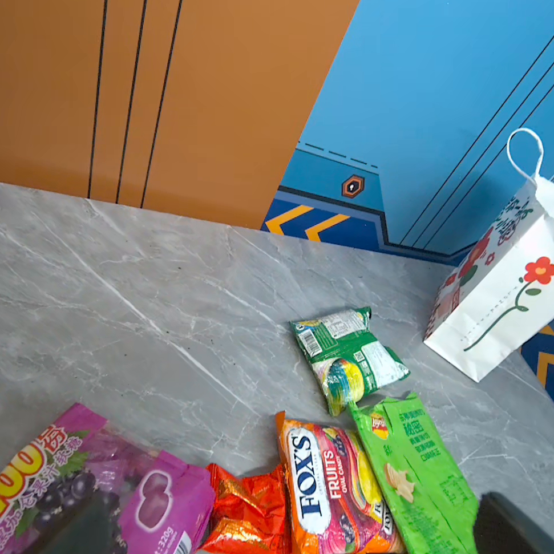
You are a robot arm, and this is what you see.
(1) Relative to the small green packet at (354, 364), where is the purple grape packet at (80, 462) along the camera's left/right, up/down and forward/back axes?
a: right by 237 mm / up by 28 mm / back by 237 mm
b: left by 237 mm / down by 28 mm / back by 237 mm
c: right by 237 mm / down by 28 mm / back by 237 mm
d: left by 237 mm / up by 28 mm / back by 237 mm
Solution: b
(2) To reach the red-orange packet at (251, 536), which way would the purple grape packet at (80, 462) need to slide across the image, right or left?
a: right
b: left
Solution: a
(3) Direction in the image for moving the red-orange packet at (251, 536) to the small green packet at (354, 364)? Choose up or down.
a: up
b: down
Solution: a
